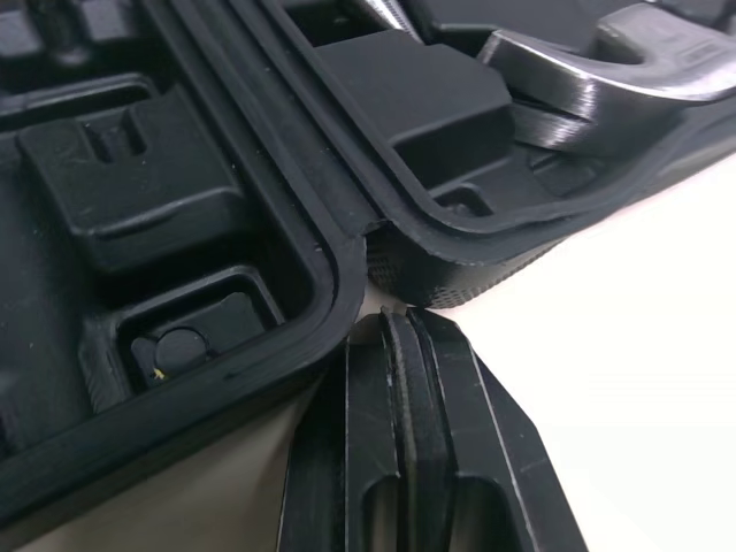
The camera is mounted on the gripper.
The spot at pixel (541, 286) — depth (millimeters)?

107 mm

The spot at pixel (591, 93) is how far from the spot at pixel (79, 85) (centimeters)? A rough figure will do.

12 cm

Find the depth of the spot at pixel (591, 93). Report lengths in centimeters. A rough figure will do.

11 cm

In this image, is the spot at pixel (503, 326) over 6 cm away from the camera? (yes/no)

Yes

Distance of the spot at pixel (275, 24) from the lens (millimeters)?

98 mm

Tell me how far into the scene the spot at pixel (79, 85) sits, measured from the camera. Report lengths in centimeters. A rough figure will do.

10 cm

